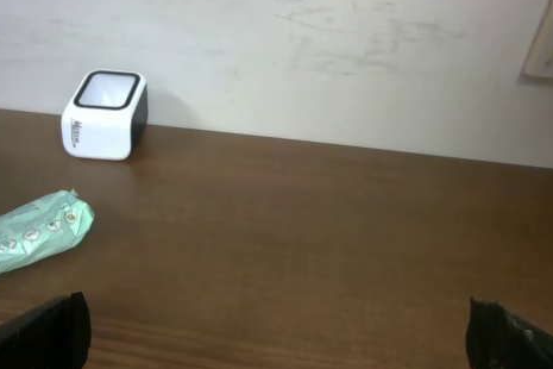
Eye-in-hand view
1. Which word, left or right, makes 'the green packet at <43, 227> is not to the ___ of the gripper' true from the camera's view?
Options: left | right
right
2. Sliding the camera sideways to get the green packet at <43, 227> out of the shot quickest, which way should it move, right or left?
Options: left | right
right
